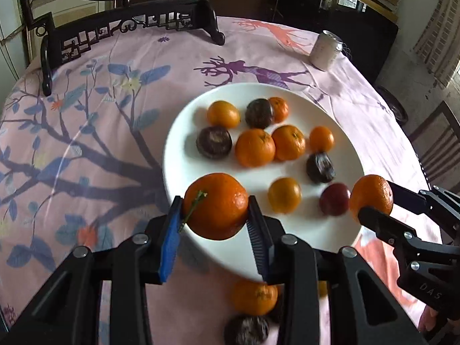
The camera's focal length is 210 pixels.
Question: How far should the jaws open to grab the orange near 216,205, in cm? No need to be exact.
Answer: 4cm

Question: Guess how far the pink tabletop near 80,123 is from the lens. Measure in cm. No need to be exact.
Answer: 25cm

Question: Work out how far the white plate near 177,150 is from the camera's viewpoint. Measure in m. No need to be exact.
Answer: 0.21m

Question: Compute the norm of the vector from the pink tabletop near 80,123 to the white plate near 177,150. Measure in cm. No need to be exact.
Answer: 16cm

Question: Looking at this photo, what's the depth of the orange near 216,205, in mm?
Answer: 105mm

